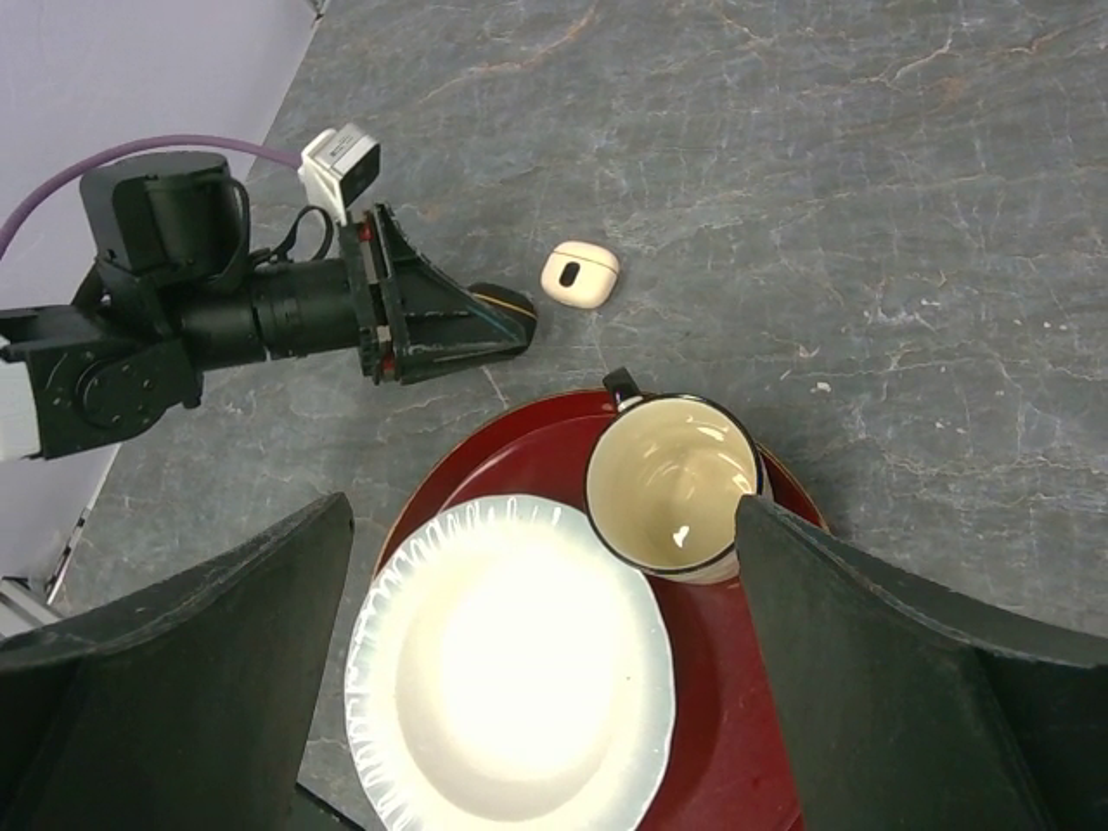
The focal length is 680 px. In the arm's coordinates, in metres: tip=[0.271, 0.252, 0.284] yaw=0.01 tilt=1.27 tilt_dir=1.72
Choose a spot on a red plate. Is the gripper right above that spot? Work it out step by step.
Red plate: at (729, 779)
Where the gripper would land: (742, 613)
Gap right in the image ≈ -0.015 m
Gap up in the image ≈ -0.084 m
Image right, in the arm's axes = (cos(yaw), sin(yaw)) = (cos(0.01), sin(0.01)) = (1.000, 0.010)
Image up, in the arm's axes = (-sin(yaw), cos(yaw)) = (-0.010, 1.000)
Move = gap right · image right + gap up · image up = -0.015 · (1.000, 0.010) + (-0.084) · (-0.010, 1.000) = (-0.014, -0.084) m
Goal = tip + move = (0.271, 0.252) + (-0.014, -0.084) = (0.257, 0.168) m
Distance to move = √((-0.014)² + (-0.084)²) = 0.085 m
Lined up (within 0.02 m)? 0.085 ≥ 0.02, so no
